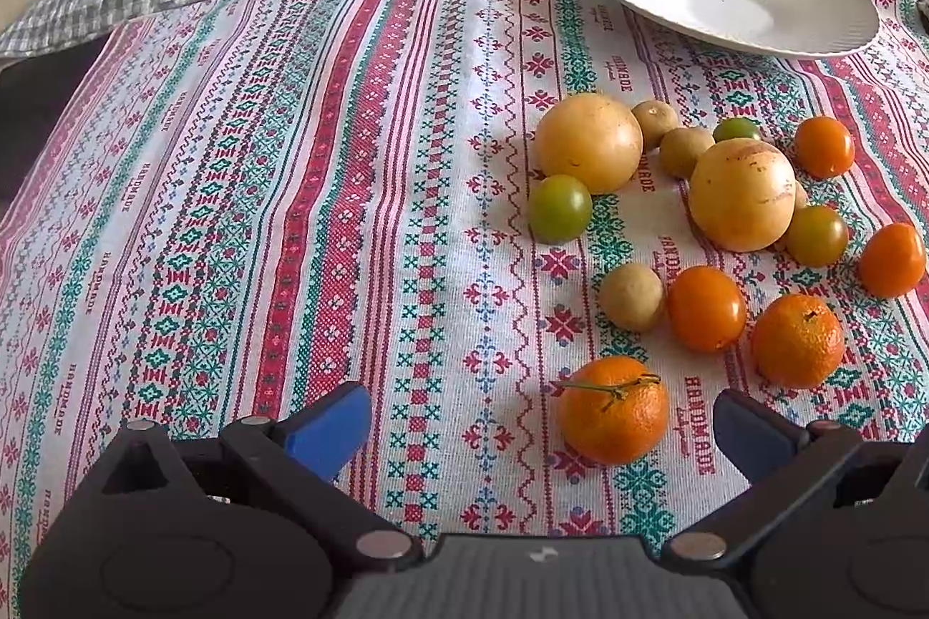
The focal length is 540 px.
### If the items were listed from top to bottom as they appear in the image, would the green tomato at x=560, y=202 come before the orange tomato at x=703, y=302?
yes

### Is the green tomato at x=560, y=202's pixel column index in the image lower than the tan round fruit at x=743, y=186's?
yes

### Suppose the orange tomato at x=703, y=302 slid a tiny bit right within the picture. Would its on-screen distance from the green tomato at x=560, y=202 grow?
yes

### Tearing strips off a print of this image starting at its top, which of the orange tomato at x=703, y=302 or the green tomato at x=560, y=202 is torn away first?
the green tomato

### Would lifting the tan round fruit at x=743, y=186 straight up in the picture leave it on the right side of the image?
yes

